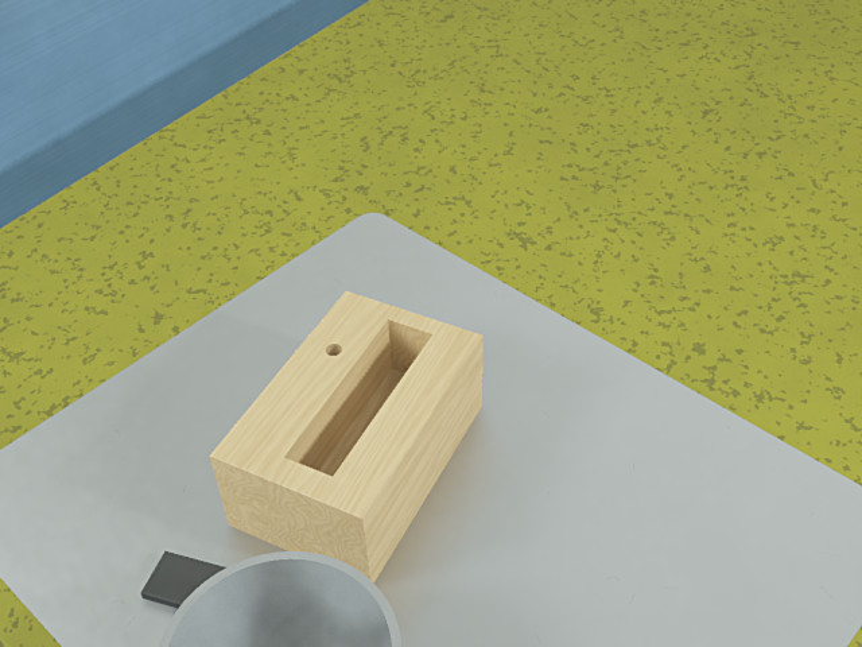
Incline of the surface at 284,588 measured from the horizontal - 68 degrees
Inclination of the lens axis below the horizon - 44 degrees
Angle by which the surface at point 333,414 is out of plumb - 0 degrees
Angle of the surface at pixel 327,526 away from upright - 0 degrees
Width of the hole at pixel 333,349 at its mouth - 9 millimeters
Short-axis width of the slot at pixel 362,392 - 27 millimeters
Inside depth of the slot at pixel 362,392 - 38 millimeters
